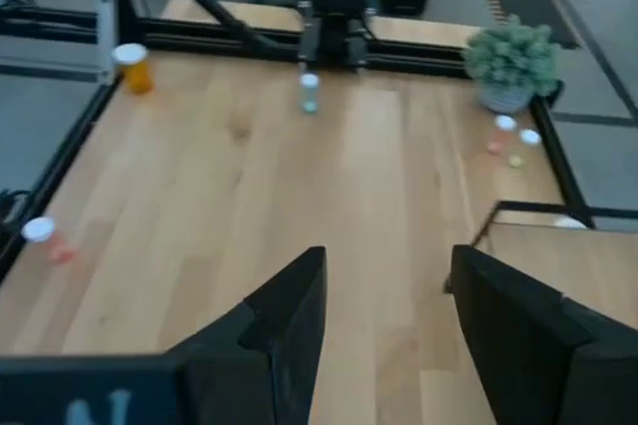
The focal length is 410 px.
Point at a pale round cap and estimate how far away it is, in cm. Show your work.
Pixel: (132, 52)
Edges: (113, 53), (146, 53)
Apparent span = 146 - 113 = 33 px
Real span ≈ 4.7 cm
Depth = focal length × real span / apparent span = 410 × 4.7 / 33 = 58.4 cm
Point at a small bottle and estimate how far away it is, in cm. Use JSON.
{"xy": [38, 230], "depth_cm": 43.5}
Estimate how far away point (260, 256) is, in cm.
50.8
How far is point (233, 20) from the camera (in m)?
0.703
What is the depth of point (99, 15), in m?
0.647
